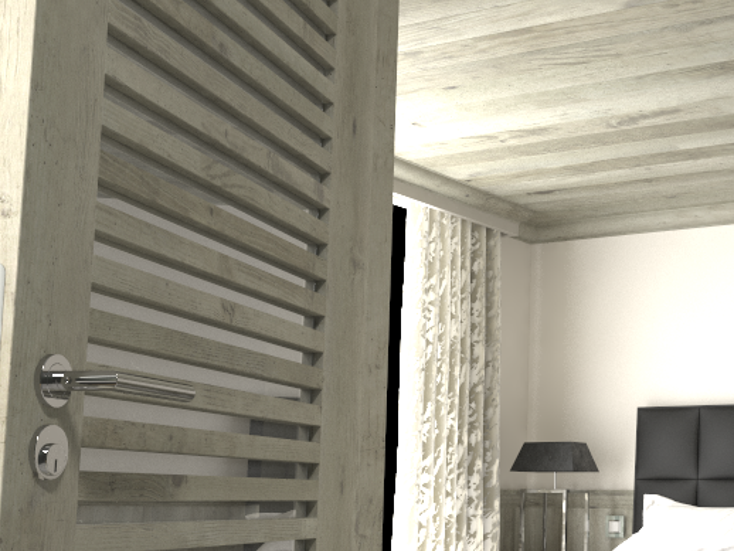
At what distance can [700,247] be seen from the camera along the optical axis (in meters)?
7.09

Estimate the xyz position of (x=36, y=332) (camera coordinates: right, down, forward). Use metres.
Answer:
(-0.36, 0.07, 1.52)

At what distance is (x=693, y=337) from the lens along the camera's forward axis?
7.02m

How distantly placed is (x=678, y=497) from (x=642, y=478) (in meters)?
0.27

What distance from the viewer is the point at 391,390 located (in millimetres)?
6881

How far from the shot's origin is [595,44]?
465cm

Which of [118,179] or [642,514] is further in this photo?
[642,514]

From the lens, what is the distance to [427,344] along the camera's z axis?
22.4 ft

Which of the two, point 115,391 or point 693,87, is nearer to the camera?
point 115,391

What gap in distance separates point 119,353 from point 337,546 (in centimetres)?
77

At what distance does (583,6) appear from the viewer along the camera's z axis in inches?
170

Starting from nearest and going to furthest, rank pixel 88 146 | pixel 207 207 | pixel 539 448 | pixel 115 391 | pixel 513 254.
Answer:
pixel 115 391 < pixel 88 146 < pixel 207 207 < pixel 539 448 < pixel 513 254

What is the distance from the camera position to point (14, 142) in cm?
153

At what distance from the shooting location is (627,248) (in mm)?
7416

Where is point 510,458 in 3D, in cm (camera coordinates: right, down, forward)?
(85, 111, 751)

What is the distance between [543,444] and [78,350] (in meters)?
5.71

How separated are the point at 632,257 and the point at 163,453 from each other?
19.3ft

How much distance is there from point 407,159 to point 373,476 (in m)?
4.07

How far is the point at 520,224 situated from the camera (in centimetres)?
762

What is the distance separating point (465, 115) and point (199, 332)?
3874 millimetres

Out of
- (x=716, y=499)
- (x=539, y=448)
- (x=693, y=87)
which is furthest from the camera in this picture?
(x=539, y=448)

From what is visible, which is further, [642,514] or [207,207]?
[642,514]

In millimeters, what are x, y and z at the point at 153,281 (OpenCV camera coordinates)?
(-272, 10, 1764)
